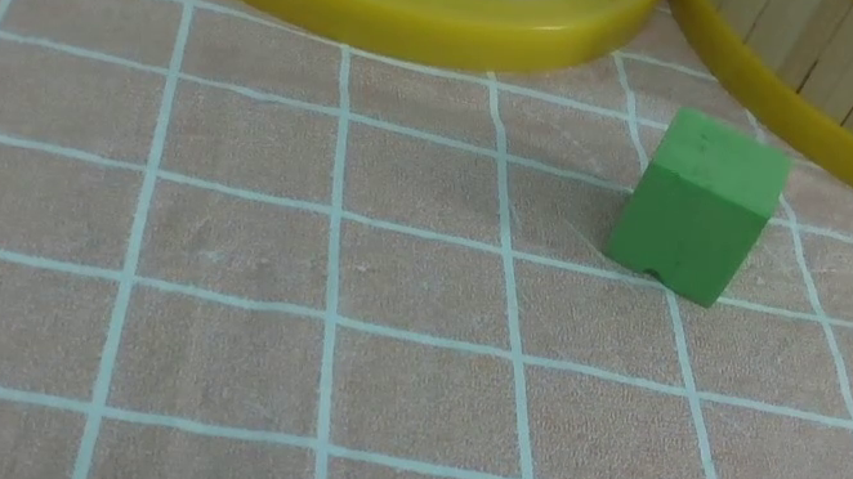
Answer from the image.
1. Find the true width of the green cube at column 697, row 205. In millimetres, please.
about 35 mm
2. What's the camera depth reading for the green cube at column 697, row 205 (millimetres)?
about 307 mm
